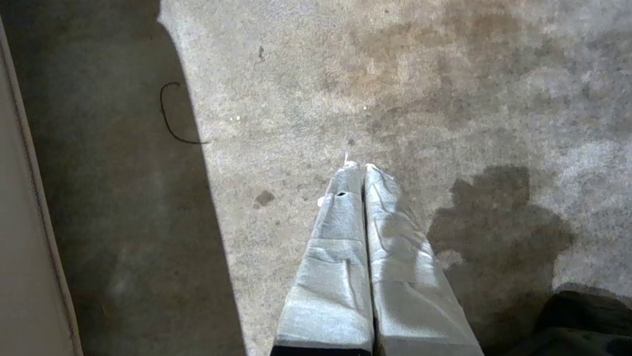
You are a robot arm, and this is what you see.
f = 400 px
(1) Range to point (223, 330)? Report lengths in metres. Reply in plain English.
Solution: Looking through the camera, point (223, 330) is about 0.55 metres away.
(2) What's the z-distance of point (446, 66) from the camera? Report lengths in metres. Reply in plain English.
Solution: From the viewpoint of this photo, point (446, 66) is 0.53 metres away.
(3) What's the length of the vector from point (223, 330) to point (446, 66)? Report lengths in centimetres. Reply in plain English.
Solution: The direct distance between point (223, 330) and point (446, 66) works out to 47 centimetres.
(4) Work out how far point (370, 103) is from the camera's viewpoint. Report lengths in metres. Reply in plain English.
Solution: The camera is separated from point (370, 103) by 0.53 metres.
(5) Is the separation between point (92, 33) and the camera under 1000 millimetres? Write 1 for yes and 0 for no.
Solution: 1
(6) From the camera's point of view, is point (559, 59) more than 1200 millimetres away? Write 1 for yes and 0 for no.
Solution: 0
